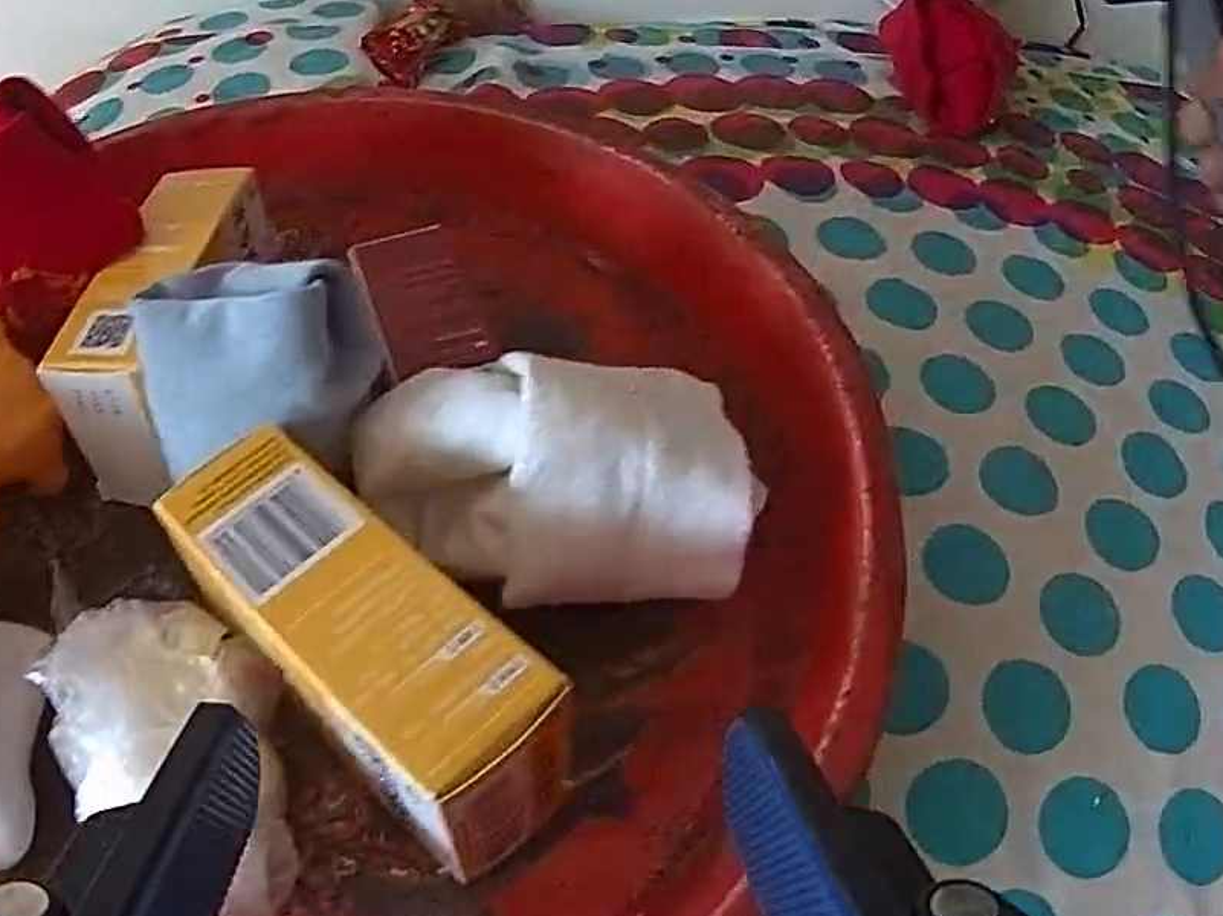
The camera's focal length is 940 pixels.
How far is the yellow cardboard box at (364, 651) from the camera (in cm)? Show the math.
Physical size ≈ 3.3 cm
Opposite edges: (305, 704), (449, 577)
Apparent size = √((449 − 305)² + (704 − 577)²) = 192 px
Distance = focal length × physical size ÷ apparent size = 940 × 3.3 ÷ 192 = 16.2 cm
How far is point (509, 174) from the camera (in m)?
0.302
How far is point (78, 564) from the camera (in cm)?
23.2
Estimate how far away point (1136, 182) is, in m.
0.322
